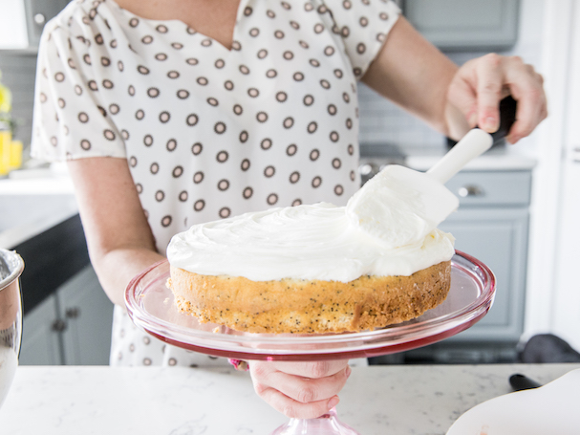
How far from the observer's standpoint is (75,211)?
5.62 feet

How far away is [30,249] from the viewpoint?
54.8 inches

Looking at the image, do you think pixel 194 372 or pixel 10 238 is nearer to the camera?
pixel 194 372

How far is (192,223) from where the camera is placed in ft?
3.04

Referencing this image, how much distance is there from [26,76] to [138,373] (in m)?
2.25

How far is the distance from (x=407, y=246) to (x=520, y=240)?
211 cm

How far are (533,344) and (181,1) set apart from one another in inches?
40.6

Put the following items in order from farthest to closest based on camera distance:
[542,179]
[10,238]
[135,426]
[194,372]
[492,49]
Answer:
[492,49] → [542,179] → [10,238] → [194,372] → [135,426]

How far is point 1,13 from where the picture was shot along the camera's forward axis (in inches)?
85.1

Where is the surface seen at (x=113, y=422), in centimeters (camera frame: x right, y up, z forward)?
(-21, -24, 61)

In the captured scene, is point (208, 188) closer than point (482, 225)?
Yes

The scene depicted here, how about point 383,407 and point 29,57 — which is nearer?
point 383,407

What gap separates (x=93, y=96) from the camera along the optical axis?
2.88ft

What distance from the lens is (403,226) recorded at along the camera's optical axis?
45cm

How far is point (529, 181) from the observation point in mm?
2252

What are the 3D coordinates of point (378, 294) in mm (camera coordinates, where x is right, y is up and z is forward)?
(76, -66, 431)

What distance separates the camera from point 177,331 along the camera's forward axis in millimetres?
399

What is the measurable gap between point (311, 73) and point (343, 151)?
0.16 metres

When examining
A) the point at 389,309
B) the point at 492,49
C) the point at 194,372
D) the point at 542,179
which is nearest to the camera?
the point at 389,309

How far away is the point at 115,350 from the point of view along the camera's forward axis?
1.05 metres

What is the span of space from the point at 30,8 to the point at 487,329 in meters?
2.52

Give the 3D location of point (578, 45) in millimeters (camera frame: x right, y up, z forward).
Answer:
(1198, 714, 2089)

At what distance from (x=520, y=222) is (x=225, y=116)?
1.84 meters
